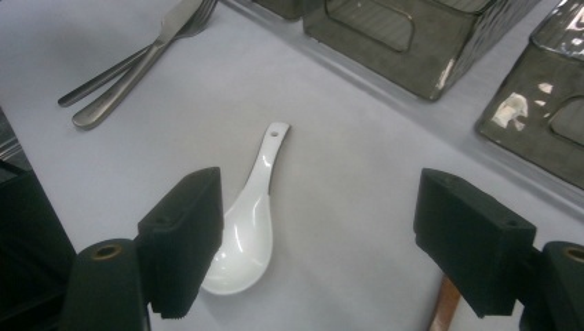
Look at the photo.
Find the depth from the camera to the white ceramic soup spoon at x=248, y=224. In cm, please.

18.5 centimeters

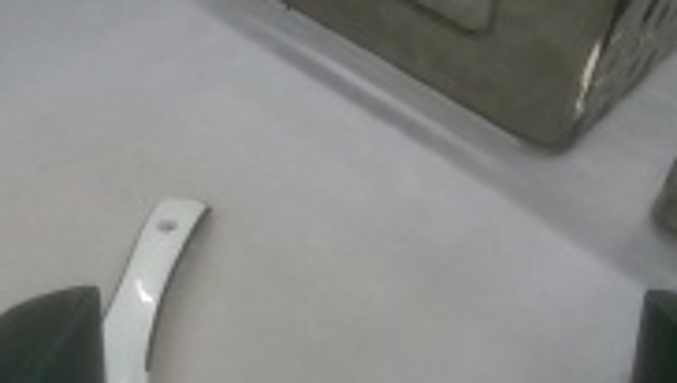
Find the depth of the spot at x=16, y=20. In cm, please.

32.5 centimeters

